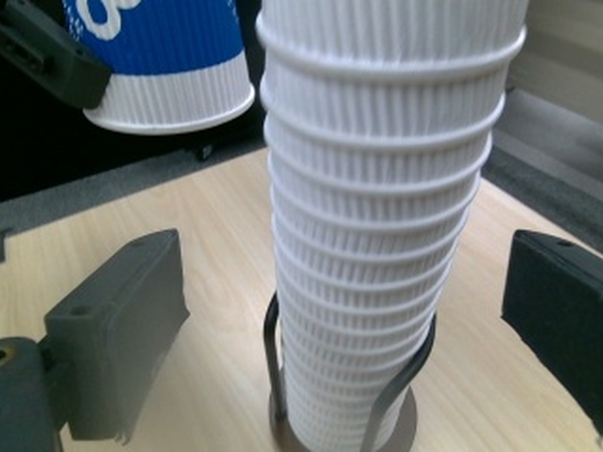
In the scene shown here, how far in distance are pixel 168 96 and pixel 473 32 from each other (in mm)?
117

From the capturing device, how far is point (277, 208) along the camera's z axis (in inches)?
6.03

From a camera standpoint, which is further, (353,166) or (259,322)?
(259,322)

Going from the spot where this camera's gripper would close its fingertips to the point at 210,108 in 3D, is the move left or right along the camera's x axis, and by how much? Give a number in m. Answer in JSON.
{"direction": "left", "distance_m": 0.049}

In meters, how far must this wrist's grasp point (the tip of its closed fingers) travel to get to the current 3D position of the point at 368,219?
0.020

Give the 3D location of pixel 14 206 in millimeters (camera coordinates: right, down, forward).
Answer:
(-1002, -69, 1430)

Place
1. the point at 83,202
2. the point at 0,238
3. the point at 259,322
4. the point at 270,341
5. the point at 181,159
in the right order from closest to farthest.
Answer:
1. the point at 270,341
2. the point at 259,322
3. the point at 0,238
4. the point at 83,202
5. the point at 181,159

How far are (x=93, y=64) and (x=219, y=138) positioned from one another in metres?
1.578

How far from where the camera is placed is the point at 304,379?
0.708ft

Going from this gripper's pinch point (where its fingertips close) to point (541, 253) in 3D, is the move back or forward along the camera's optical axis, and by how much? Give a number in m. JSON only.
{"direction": "back", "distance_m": 0.030}

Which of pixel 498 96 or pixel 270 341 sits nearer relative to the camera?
pixel 498 96

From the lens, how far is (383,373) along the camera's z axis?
0.193 metres

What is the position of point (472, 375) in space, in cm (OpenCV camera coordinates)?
(13.6, 11.9, 32.3)

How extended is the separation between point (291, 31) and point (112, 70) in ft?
0.302

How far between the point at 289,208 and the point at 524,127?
192.4 centimetres

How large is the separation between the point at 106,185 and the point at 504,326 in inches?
58.11

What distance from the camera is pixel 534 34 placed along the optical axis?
4.603 feet

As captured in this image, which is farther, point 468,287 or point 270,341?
point 468,287

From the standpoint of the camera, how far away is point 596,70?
1302mm

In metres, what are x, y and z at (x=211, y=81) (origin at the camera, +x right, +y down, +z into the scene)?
(-0.037, -0.059, 0.169)

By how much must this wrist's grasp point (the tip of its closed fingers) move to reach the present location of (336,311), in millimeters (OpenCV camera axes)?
(4, 28, 50)

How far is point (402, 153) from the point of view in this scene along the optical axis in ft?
0.359

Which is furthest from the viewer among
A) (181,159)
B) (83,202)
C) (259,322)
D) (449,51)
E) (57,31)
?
(181,159)

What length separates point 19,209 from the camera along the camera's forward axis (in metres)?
1.416

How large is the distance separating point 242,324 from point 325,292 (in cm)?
22.0

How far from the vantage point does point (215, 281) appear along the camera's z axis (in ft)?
1.298

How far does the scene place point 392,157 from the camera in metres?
0.112
